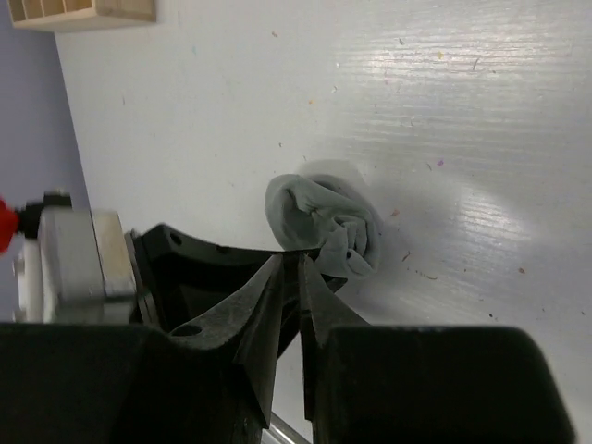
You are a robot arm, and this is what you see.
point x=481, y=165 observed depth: 17.9 cm.
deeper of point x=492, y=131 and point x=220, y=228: Point x=220, y=228.
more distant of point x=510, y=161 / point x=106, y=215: Point x=510, y=161.
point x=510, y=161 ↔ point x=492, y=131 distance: 1.6 cm.
